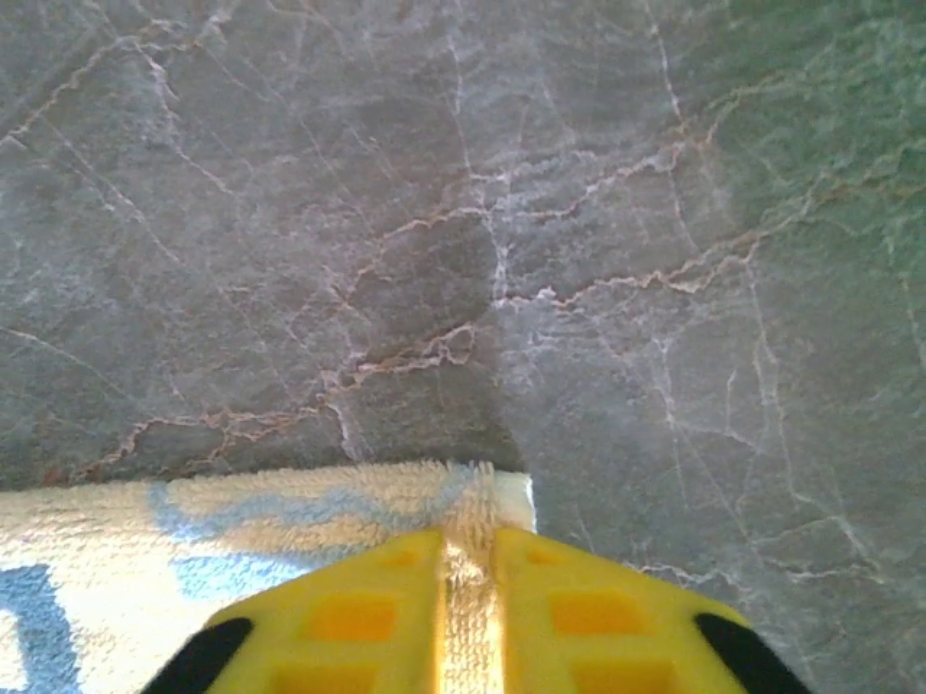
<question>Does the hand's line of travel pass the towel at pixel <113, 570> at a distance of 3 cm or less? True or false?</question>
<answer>false</answer>
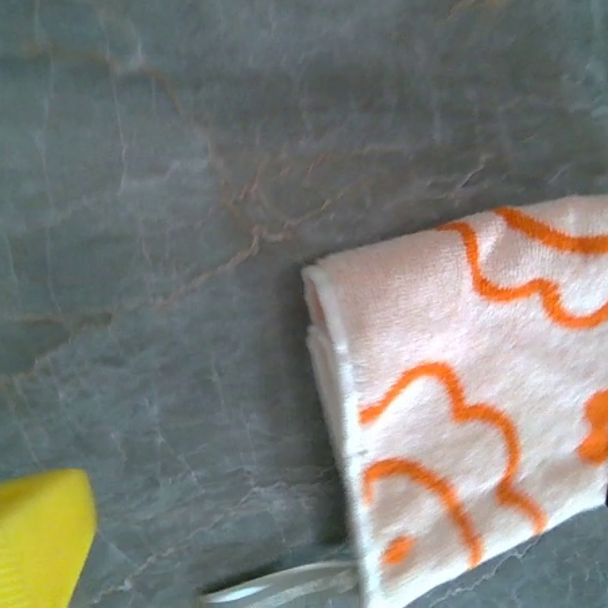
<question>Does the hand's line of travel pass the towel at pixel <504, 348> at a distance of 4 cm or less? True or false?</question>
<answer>false</answer>
